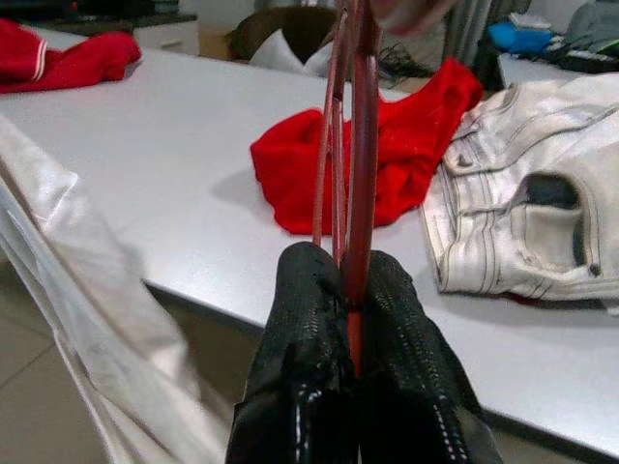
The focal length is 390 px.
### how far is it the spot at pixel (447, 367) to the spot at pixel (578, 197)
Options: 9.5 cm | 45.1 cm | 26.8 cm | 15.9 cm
26.8 cm

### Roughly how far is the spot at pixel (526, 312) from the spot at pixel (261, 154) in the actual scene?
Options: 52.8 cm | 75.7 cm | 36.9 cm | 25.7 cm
25.7 cm

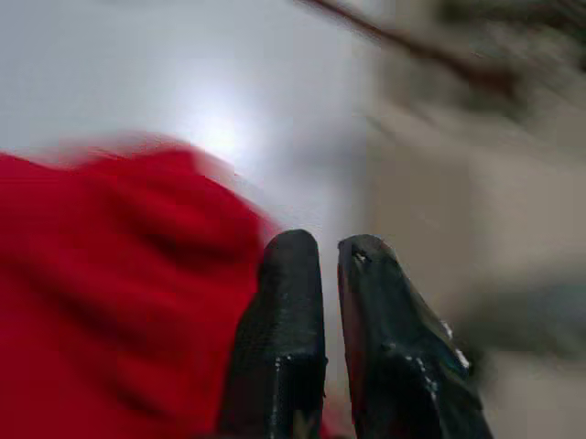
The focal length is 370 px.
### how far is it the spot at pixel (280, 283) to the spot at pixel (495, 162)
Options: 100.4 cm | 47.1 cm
100.4 cm

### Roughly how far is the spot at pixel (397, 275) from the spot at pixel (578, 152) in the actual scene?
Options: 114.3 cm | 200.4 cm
114.3 cm

